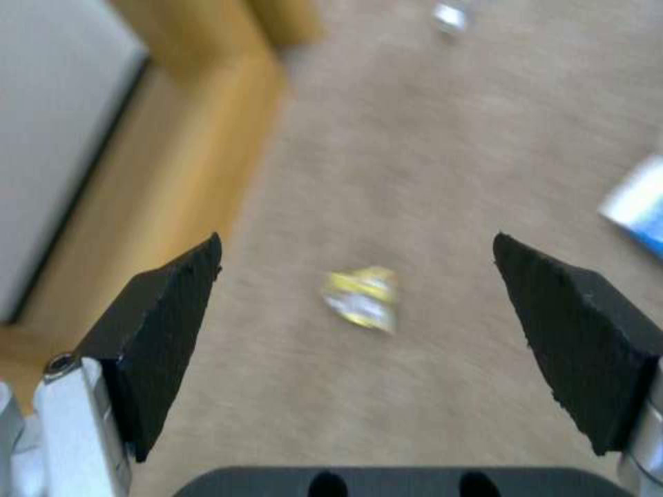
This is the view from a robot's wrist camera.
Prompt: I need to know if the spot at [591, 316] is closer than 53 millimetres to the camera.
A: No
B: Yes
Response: A

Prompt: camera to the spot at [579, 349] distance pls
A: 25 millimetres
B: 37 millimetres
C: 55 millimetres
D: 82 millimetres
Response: D

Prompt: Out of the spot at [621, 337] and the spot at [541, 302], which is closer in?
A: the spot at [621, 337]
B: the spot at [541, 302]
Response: A

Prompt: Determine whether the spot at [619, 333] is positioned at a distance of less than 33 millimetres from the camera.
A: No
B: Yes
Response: A

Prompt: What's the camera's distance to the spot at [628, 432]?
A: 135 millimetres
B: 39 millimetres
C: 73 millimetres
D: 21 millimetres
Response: C

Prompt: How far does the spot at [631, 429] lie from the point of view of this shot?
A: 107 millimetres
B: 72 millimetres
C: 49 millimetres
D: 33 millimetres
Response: B

